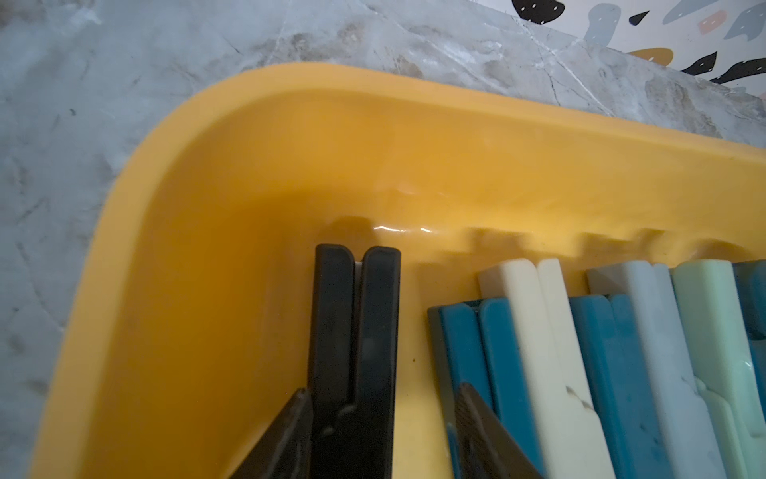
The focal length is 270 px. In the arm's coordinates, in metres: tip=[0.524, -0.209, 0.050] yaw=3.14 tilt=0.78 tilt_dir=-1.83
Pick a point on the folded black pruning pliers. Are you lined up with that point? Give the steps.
Folded black pruning pliers: at (354, 332)
Where the gripper would land if lowered straight down: (378, 401)
Error right in the image ≈ -0.010 m
Error up in the image ≈ 0.022 m
Image right, in the arm's axes = (cos(yaw), sin(yaw)) = (cos(3.14), sin(3.14)) = (-1.000, 0.002)
Image up, in the arm's axes = (-sin(yaw), cos(yaw)) = (-0.002, -1.000)
Move = error right × image right + error up × image up = -0.010 × (-1.000, 0.002) + 0.022 × (-0.002, -1.000) = (0.010, -0.022) m
Target = tip + move = (0.524, -0.209) + (0.010, -0.022) = (0.534, -0.231) m
Length of the move = √(0.010² + (-0.022)²) = 0.024 m
Lined up (within 0.02 m)? 0.024 ≥ 0.02, so no
